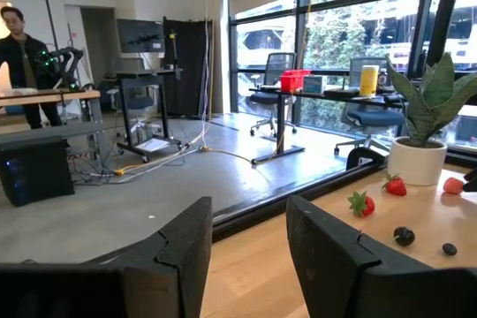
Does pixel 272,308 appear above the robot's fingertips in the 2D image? No.
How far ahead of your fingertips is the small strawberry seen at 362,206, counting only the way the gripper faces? 11.9 inches.
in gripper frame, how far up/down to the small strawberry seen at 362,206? Down: 6.4 inches.
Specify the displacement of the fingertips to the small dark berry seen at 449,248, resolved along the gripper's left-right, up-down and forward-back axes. Right: 10.9 inches / down: 6.8 inches / forward: 8.2 inches.
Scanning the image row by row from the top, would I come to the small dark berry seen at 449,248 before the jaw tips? No.
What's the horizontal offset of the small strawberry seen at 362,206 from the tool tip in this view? Right: 8.1 inches.
